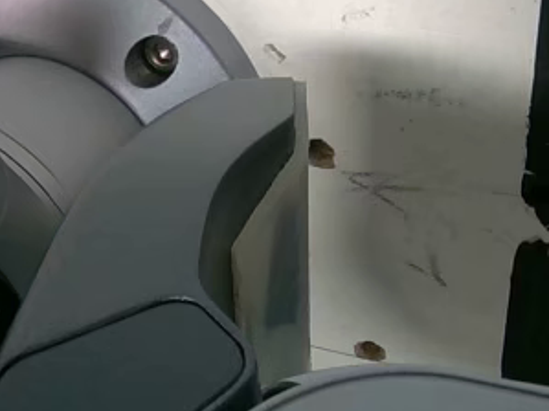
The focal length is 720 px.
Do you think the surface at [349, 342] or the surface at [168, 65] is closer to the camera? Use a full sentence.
Comparing the surface at [349, 342] and the surface at [168, 65], the smaller distance from the camera belongs to the surface at [168, 65].
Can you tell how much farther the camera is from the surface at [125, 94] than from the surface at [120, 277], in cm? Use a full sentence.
Subtracting the depth of the surface at [120, 277] from that of the surface at [125, 94] gives 8.9cm.
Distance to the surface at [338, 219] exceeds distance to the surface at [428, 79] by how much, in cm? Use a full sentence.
Relative to the camera, the surface at [338, 219] is deeper than the surface at [428, 79] by 3.3cm.
